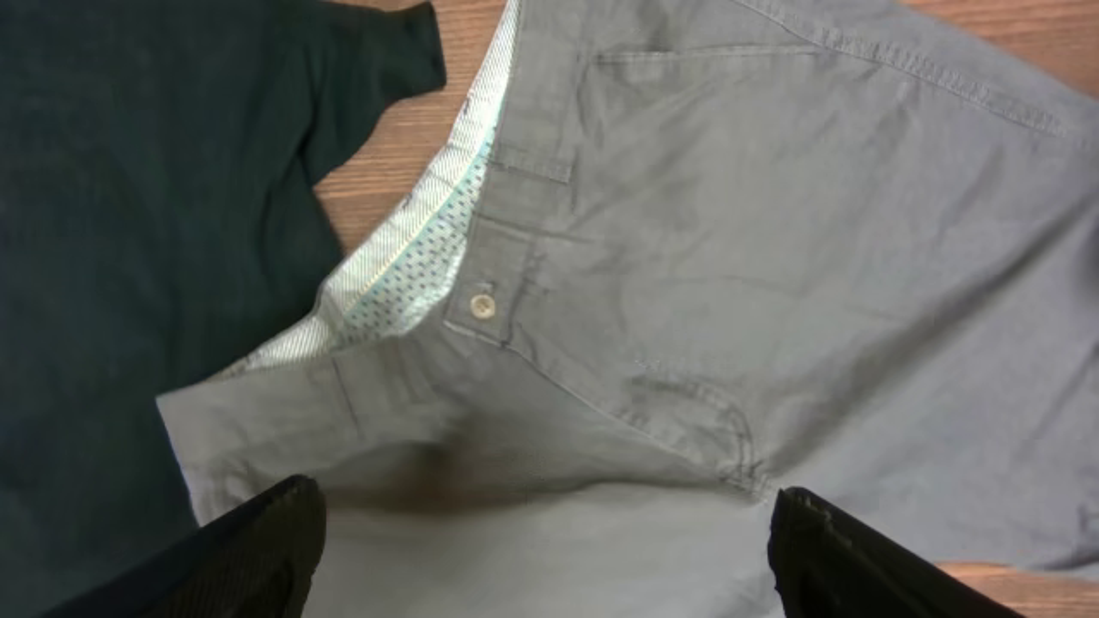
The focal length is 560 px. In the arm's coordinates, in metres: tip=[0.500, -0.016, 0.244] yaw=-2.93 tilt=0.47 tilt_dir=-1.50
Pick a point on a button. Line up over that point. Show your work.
Button: pixel (483, 306)
Going straight down, the gripper lands at: (522, 371)
Error right in the picture ≈ -0.023 m
Error up in the picture ≈ 0.039 m
Picture right, in the arm's axes = (cos(yaw), sin(yaw)) = (cos(-2.93), sin(-2.93)) = (-0.978, -0.210)
Picture up, in the arm's axes = (-sin(yaw), cos(yaw)) = (0.210, -0.978)
Move = error right * picture right + error up * picture up = -0.023 * (-0.978, -0.210) + 0.039 * (0.210, -0.978) = (0.031, -0.033) m
New position = tip + move = (0.500, -0.016) + (0.031, -0.033) = (0.531, -0.049) m
Length of the move = sqrt(0.031^2 + (-0.033)^2) = 0.045 m
Lined up before the move (within 0.02 m)? 0.045 >= 0.02, so no
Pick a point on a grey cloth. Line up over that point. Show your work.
Grey cloth: pixel (780, 263)
Going straight down, the gripper lands at: (522, 371)
Error right in the picture ≈ 0.161 m
Error up in the picture ≈ 0.068 m
Picture right, in the arm's axes = (cos(yaw), sin(yaw)) = (cos(-2.93), sin(-2.93)) = (-0.978, -0.210)
Picture up, in the arm's axes = (-sin(yaw), cos(yaw)) = (0.210, -0.978)
Move = error right * picture right + error up * picture up = 0.161 * (-0.978, -0.210) + 0.068 * (0.210, -0.978) = (-0.143, -0.100) m
New position = tip + move = (0.500, -0.016) + (-0.143, -0.100) = (0.357, -0.116) m
Length of the move = sqrt((-0.143)^2 + (-0.100)^2) = 0.174 m
Lined up before the move (within 0.02 m)? 0.174 >= 0.02, so no
